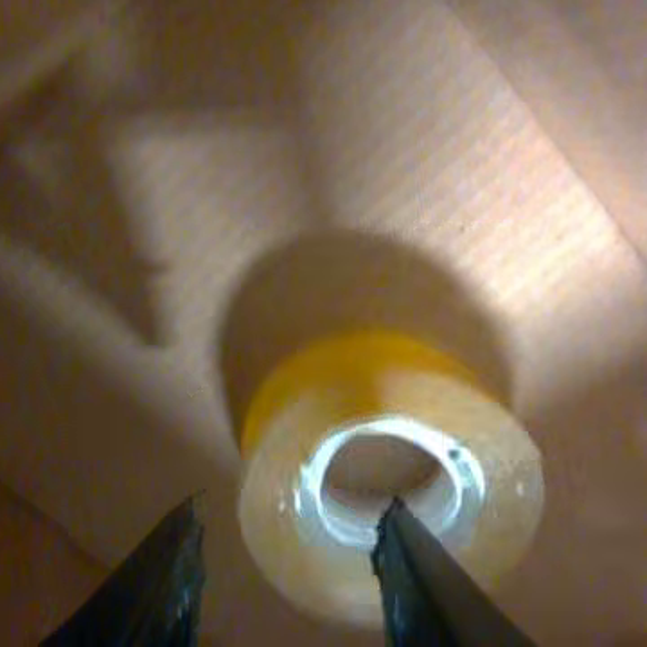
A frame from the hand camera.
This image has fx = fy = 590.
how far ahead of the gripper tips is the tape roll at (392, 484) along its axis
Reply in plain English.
Around 1.2 inches forward.
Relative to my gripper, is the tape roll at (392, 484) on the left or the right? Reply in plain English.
Right, I think.
